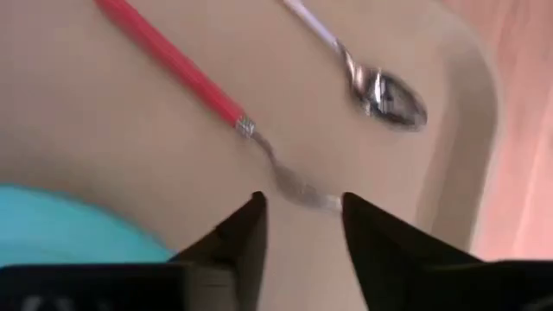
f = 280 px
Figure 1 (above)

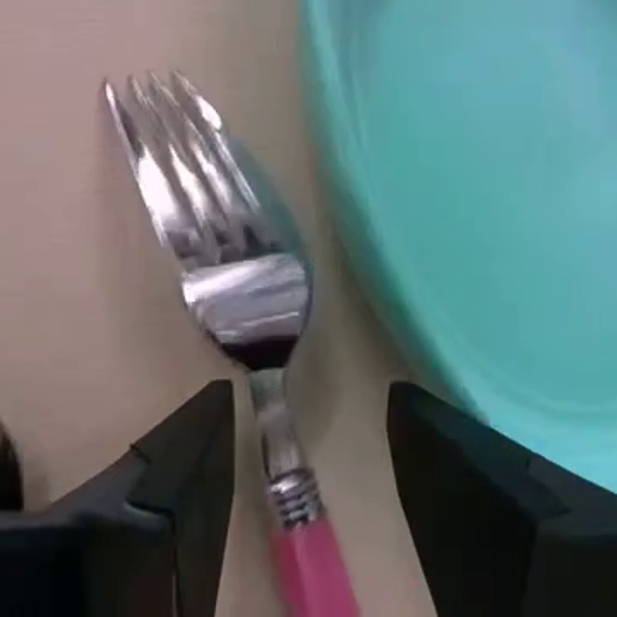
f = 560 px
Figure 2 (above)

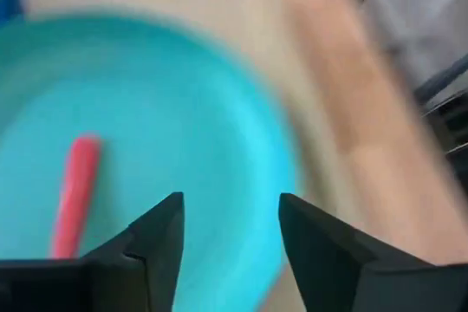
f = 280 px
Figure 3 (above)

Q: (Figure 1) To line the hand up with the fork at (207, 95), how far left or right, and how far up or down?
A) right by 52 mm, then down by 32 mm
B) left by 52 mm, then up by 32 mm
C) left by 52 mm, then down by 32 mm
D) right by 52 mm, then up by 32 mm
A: B) left by 52 mm, then up by 32 mm
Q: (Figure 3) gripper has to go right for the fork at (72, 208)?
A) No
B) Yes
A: A) No
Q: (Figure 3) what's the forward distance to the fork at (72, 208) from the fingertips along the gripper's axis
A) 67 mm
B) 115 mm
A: A) 67 mm
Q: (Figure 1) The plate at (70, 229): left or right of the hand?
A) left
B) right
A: A) left
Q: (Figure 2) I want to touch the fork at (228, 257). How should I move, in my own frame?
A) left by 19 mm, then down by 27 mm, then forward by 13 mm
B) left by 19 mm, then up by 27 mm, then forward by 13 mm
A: B) left by 19 mm, then up by 27 mm, then forward by 13 mm
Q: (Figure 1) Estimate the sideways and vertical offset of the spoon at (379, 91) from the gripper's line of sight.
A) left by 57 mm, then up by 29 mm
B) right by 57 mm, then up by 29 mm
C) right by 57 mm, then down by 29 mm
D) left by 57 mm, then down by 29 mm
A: B) right by 57 mm, then up by 29 mm
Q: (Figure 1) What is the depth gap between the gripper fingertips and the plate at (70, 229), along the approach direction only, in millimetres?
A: 6 mm
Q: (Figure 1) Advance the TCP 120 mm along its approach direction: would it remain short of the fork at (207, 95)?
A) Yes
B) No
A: B) No
